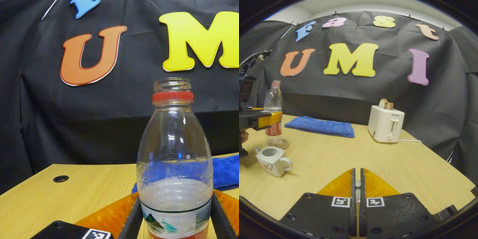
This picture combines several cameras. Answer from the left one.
Prompt: How far would I have to move to get from pixel <68, 129> to pixel <177, 111> in a straight line? Give it in mm.
Response: About 576 millimeters, straight-line.

Prompt: Depth to pixel <105, 49>, please. Give it in mm.
Response: Looks like 578 millimeters.

Prompt: Any idea how far pixel <133, 109> is from pixel <95, 22>? Give it in mm.
Response: It comes to 524 millimeters.

Prompt: Distance of pixel <81, 44> from the lens? Give it in mm.
Response: 618 millimeters.

Prompt: depth from camera for pixel <95, 22>
Give it in mm.
Response: 620 millimeters, roughly.

Prompt: Compute the depth of pixel <108, 237> in camera coordinates. Give it in mm.
Response: The depth is 65 millimeters.

Prompt: What's nearer the camera in this picture, pixel <133, 109> or pixel <177, 111>?
Response: It looks like pixel <177, 111> is nearer.

